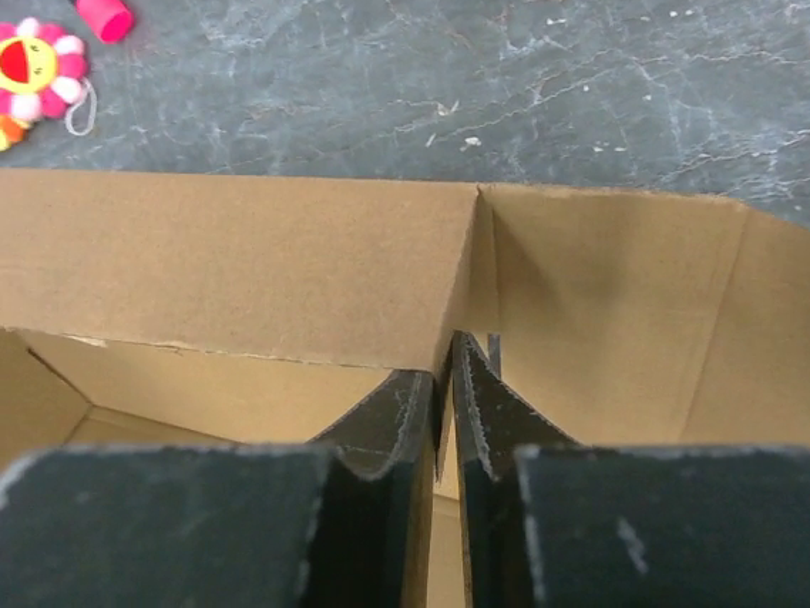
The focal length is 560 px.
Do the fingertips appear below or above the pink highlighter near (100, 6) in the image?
In the image, the fingertips are below the pink highlighter near (100, 6).
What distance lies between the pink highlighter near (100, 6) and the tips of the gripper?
Distance is 14.1 inches.
